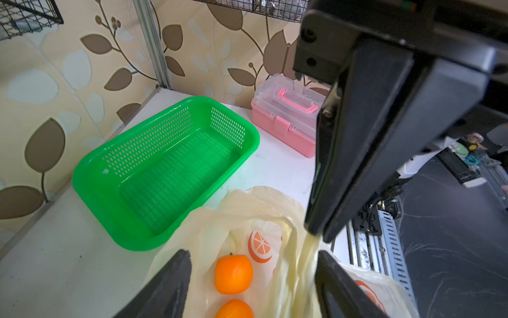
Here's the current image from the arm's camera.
From the TCP, which is closer: the white bag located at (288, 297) or the orange located at (233, 267)? -> white bag
